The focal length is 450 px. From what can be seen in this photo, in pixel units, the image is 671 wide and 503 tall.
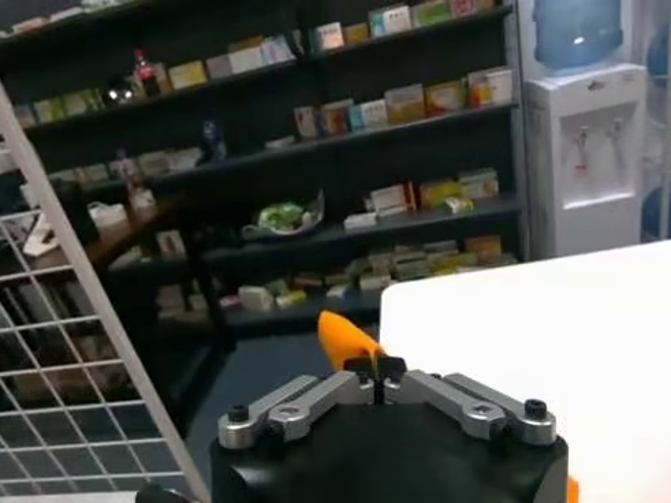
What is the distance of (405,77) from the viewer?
6.041 feet

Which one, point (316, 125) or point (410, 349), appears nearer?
point (410, 349)

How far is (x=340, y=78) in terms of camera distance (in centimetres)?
187.8

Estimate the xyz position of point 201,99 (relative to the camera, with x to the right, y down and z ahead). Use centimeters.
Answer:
(-58.7, -66.8, 199.0)

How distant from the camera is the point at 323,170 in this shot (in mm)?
2022

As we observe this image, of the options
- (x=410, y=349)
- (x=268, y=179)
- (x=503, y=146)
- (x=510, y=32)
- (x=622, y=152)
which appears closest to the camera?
(x=410, y=349)

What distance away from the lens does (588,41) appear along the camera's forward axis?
4.679ft

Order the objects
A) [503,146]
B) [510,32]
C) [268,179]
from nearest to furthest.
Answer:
[510,32], [503,146], [268,179]

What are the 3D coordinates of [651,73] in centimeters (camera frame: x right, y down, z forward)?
(111.8, -63.0, 154.3)

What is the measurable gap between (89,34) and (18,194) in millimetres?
786

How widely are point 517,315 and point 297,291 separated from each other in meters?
1.643

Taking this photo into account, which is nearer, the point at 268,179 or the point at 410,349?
the point at 410,349

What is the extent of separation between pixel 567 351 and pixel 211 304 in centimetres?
173.8

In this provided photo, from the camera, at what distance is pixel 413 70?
1826 millimetres

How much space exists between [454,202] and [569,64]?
0.613m

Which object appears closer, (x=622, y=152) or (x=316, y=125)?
(x=622, y=152)

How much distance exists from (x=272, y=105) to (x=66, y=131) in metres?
1.009

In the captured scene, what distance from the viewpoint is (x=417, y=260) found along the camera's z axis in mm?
2013

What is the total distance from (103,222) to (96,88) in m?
0.739

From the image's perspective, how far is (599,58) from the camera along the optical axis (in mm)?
1444

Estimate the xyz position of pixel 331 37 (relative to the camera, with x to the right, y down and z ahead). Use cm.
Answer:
(-1.4, -77.3, 162.7)

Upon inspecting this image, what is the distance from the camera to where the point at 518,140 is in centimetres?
178.9

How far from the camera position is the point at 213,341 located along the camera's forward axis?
86.77 inches
